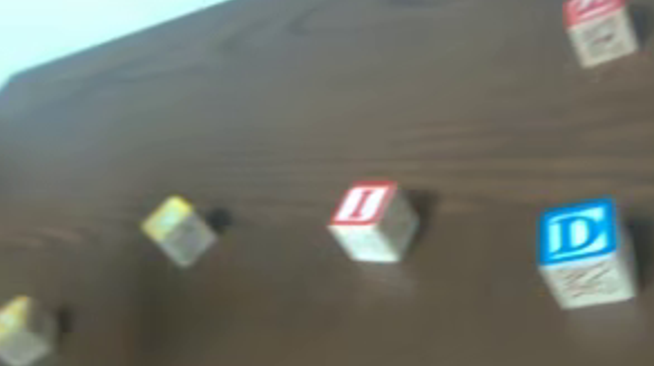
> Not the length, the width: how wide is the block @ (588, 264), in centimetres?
3.5
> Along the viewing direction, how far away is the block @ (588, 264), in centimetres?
28.1
